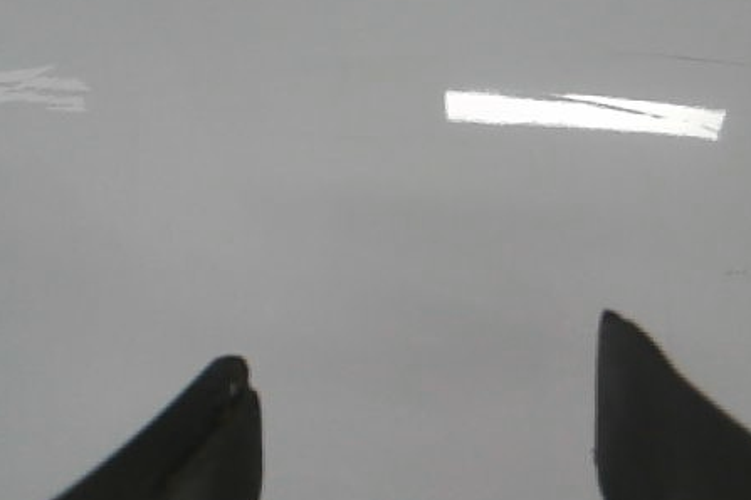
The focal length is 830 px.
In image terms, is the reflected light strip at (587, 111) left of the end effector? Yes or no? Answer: no
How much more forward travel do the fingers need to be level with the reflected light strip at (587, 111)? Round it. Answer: 28 cm
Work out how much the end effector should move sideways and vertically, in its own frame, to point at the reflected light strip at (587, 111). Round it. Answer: right by 8 cm, down by 3 cm
